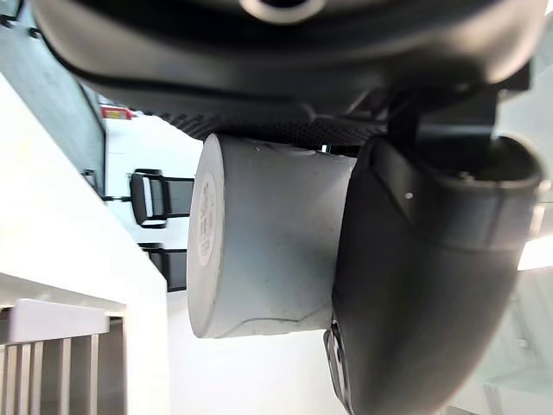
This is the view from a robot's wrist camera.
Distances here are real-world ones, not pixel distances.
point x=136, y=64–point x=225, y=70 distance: 1.6cm
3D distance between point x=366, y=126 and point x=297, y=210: 2.7cm
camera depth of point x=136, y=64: 4.5cm
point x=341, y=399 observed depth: 7.4cm
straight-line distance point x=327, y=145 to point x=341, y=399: 7.7cm
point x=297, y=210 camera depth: 7.0cm
